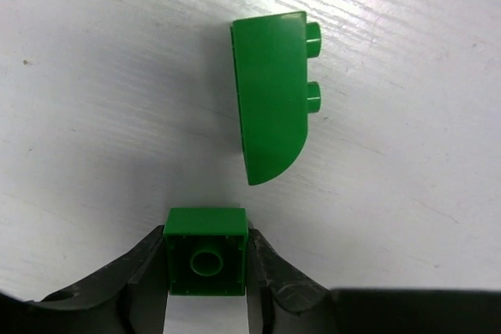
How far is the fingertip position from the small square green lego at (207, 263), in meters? 0.018
